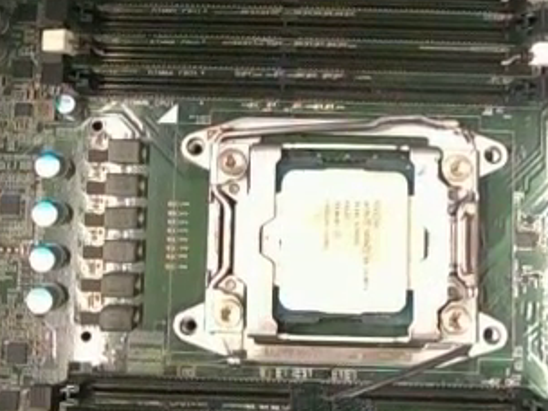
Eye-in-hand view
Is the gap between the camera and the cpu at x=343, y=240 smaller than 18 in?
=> yep
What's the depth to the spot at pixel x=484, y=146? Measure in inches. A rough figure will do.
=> 9 in
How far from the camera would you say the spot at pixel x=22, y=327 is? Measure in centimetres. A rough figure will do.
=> 23 cm
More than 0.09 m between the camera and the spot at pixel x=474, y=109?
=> yep
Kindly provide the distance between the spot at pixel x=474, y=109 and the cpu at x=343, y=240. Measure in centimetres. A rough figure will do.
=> 6 cm
